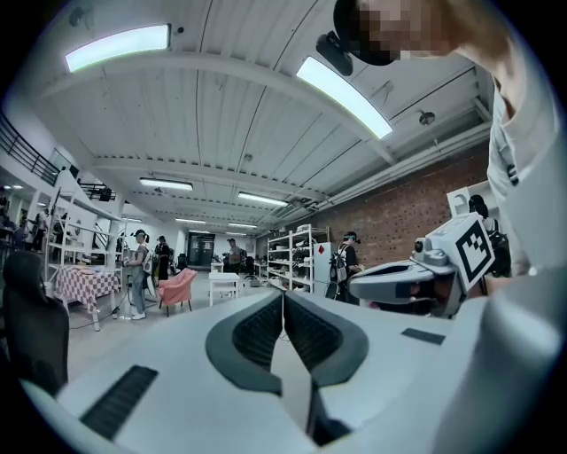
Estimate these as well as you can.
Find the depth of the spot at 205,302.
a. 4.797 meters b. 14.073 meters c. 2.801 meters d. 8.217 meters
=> c
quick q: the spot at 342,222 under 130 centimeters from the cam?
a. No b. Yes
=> a
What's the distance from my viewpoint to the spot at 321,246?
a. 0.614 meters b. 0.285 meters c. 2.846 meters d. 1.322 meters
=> c
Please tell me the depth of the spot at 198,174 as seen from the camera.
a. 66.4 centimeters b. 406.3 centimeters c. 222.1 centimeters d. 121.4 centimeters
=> c
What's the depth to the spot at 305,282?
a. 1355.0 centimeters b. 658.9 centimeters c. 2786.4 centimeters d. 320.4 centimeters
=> d
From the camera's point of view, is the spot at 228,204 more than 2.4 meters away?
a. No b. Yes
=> b
